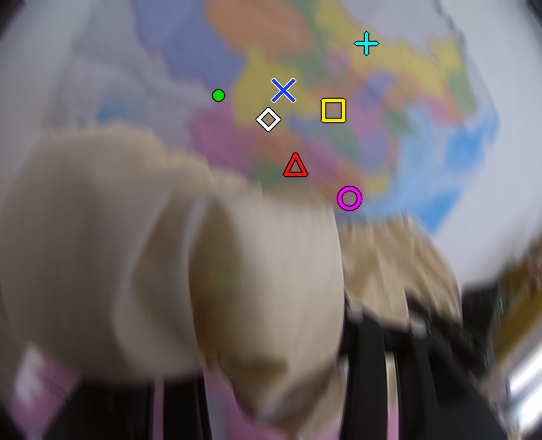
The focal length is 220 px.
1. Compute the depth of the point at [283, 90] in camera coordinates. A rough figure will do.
Approx. 27 centimetres.
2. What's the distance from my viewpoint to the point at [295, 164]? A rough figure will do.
Approx. 33 centimetres.
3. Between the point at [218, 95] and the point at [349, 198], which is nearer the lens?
The point at [218, 95].
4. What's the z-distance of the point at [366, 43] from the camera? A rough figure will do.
Approx. 23 centimetres.
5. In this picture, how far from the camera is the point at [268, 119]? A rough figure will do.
Approx. 29 centimetres.
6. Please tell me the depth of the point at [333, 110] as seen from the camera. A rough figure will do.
Approx. 29 centimetres.
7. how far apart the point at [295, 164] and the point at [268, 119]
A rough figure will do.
Approx. 8 centimetres.
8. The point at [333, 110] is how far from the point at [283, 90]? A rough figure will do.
Approx. 8 centimetres.
